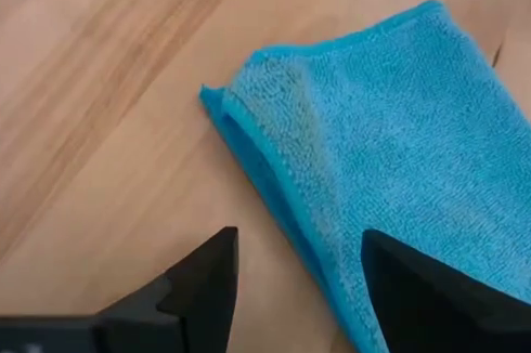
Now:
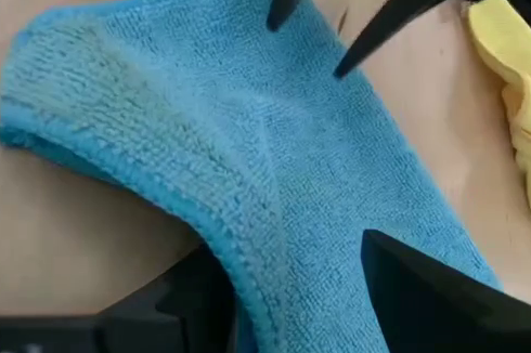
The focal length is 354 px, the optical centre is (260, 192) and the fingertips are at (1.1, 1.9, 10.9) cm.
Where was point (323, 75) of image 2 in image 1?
[483, 111]
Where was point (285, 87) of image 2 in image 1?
[445, 120]
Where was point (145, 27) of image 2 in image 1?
[331, 67]
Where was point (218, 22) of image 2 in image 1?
[389, 63]
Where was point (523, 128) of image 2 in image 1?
out of view
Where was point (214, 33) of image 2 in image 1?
[384, 71]
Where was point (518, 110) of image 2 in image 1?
out of view
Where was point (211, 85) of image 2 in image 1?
[378, 115]
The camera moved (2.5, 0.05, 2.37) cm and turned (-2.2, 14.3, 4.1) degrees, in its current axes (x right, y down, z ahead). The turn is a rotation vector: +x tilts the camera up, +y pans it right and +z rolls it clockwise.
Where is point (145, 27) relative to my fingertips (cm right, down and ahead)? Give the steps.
In image 1: (331, 67)
Lens distortion: small
With the camera's turn undone = (331, 67) rotated by (2.2, -14.3, -4.1) degrees = (233, 52)
Disparity in x = 233 - 145 = 88 px
Pixels from centre = 233 - 260 = -27 px
Depth = (focal length * move right - pixels from centre * move ahead) / disparity = (354 * 2.5 - (-27) * 2.37) / 88 = (885 - (-63.99)) / 88 = 948.99 / 88 = 10.8 cm
Right of the camera = (x - centre x) * depth / focal length = (145 - 260) * 10.8 / 354 = -3.5 cm
Down from the camera = (y - centre y) * depth / focal length = (27 - 192) * 10.8 / 354 = -5.0 cm
Offset = (right, down, depth) - fingertips = (-3.5, -5.0, 10.8) - (1.1, 1.9, 10.9) = (-4.6, -6.9, -0.1) cm
Would closing now pinch that exact spot? no
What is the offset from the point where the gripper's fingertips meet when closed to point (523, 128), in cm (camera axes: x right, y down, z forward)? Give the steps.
In image 1: out of view, so can't triangulate
Depth ~ 26.1 cm
Right of the camera ~ 19.7 cm
Down from the camera ~ -4.8 cm
Offset = (right, down, depth) - fingertips = (19.7, -4.8, 26.1) - (1.1, 1.9, 10.9) = (18.6, -6.7, 15.2) cm
Would closing now pinch that exact spot? no
